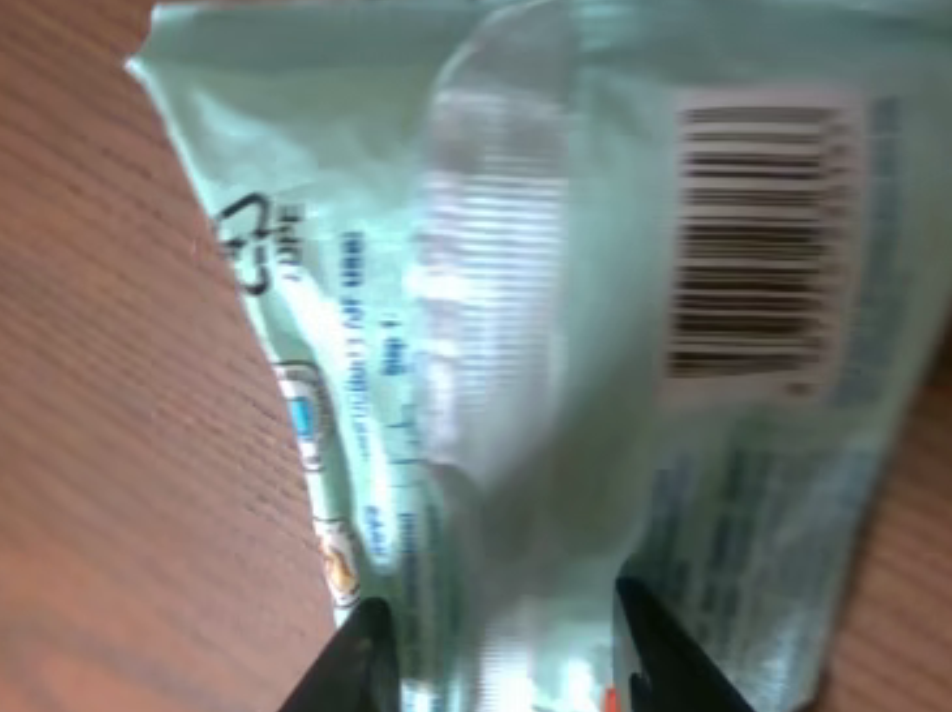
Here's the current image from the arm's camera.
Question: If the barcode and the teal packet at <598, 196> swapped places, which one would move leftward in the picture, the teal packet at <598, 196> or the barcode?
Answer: The barcode

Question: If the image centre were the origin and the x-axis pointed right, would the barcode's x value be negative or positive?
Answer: Positive

